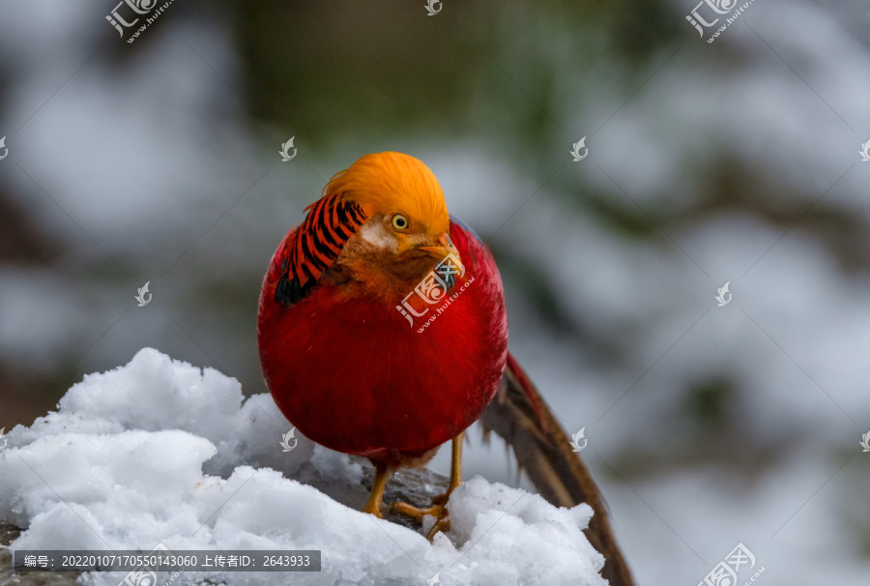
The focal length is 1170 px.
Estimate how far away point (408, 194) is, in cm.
64.0
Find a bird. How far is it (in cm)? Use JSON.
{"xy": [367, 326], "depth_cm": 67.9}
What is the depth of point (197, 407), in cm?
82.6
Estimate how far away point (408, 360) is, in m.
0.689
